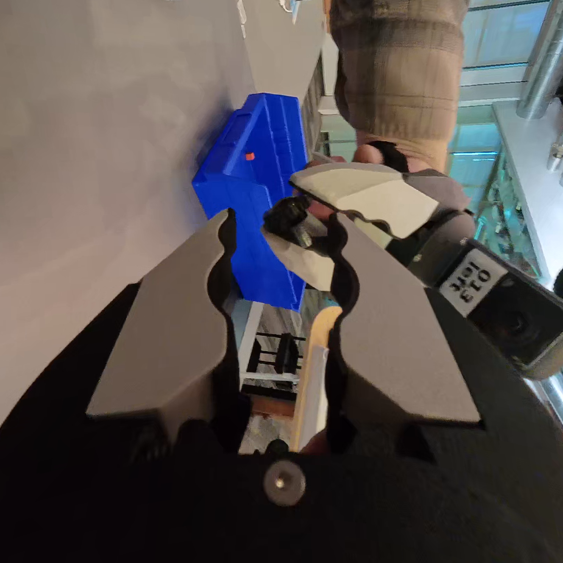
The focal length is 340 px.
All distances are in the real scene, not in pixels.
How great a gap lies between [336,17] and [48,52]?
0.684 ft

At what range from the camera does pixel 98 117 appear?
0.885ft

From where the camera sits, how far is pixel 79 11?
241 mm

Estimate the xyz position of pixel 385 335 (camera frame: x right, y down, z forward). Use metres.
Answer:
(0.024, 0.012, 0.080)

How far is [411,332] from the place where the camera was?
0.081m

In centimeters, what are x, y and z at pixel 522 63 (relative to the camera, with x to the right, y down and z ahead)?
(321.9, -292.7, 426.4)

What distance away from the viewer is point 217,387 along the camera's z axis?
7.3 cm

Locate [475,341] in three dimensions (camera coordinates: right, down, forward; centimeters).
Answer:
(4.4, 1.3, 7.9)

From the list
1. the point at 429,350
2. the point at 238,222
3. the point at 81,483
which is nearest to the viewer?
the point at 81,483

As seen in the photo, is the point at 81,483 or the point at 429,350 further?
the point at 429,350

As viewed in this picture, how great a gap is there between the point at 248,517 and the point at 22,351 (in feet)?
0.824

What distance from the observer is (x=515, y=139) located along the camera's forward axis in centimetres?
400.4

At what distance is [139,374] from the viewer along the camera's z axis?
72mm

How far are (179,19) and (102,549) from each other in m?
0.466

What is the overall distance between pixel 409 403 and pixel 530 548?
0.079ft

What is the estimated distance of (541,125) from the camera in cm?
404.0

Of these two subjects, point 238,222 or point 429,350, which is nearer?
point 429,350

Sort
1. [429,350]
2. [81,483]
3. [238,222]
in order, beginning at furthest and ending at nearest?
[238,222] > [429,350] > [81,483]

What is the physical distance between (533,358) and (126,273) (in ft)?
1.028

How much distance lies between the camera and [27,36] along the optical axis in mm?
208

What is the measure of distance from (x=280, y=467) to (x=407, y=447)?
2.7 cm

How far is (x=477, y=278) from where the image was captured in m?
0.215
